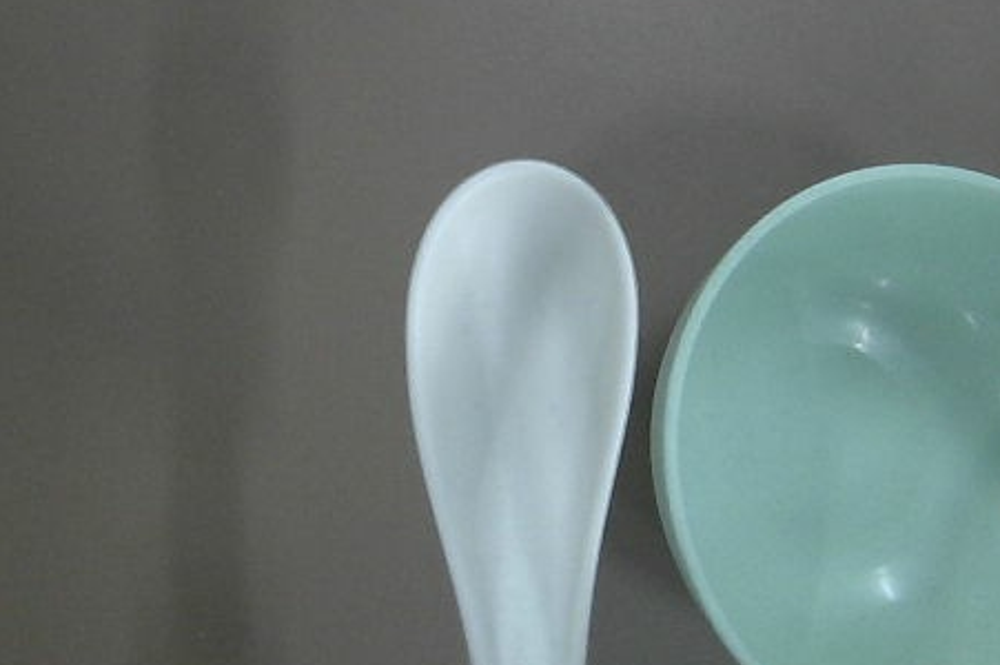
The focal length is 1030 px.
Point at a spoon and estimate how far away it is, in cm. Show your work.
Position in the image: (524, 384)
Edge pixels: (415, 437), (624, 437)
Size in pixels = 624 - 415 = 209 px
Actual size ≈ 3.5 cm
Distance = focal length * actual size / size in pixels = 1030 * 3.5 / 209 = 17.2 cm
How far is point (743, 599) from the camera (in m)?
0.26
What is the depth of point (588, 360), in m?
0.18
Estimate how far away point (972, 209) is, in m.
0.25
